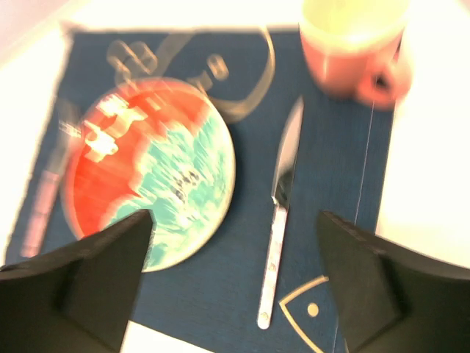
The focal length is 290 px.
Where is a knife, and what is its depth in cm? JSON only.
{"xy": [284, 169], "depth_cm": 30.8}
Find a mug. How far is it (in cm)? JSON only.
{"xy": [348, 53], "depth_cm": 21.5}
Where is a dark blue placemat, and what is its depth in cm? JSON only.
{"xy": [201, 301], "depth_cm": 30.6}
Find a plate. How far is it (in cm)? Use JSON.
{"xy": [156, 150], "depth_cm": 35.3}
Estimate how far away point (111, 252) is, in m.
0.103
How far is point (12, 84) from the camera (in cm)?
47.4
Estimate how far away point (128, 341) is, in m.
0.324
